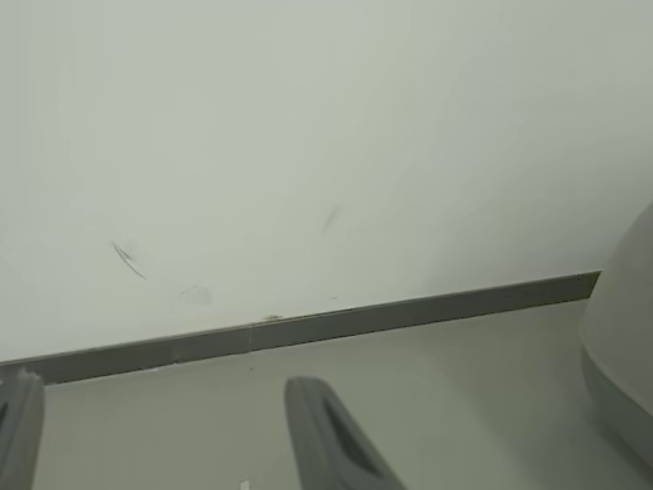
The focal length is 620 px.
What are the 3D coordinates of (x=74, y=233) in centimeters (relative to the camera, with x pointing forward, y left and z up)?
(67.7, 29.1, 1.5)

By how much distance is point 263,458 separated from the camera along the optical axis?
686mm

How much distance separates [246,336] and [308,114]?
0.309m

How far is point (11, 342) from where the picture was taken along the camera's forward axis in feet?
2.309

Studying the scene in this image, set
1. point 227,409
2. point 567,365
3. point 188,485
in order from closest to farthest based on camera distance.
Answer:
point 188,485 < point 227,409 < point 567,365

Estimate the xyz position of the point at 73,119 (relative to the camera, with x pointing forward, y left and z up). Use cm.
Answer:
(62.0, 26.5, 13.5)

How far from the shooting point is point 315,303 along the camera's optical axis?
2.835 feet

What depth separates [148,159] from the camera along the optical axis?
2.213 feet

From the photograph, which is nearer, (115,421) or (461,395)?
(115,421)

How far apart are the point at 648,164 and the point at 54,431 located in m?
0.878

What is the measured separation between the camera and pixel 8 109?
58.8cm

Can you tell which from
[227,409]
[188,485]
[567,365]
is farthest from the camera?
[567,365]

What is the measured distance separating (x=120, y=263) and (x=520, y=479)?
1.695 feet

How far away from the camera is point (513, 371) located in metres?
0.878

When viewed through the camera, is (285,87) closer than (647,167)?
Yes

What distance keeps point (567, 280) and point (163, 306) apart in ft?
2.028

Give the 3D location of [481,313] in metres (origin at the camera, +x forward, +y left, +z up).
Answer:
(0.990, -0.227, -0.107)

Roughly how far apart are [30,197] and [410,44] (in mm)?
455

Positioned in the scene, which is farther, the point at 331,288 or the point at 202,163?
the point at 331,288

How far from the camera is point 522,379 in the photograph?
0.866m

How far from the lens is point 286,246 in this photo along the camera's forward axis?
0.800 metres

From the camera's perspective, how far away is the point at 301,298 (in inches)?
33.50

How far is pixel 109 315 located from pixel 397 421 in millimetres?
383
